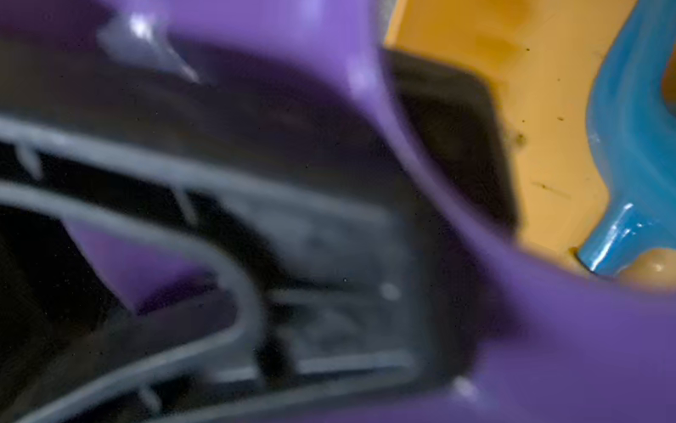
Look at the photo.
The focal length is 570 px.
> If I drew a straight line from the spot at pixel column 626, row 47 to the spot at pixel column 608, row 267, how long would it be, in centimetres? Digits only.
6.8
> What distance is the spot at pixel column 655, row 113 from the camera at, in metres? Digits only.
0.202
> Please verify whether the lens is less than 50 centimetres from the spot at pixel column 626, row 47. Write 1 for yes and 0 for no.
1
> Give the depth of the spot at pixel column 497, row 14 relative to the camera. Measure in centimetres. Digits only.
25.9
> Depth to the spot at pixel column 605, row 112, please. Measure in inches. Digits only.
8.7
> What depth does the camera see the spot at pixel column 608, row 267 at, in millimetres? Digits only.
231
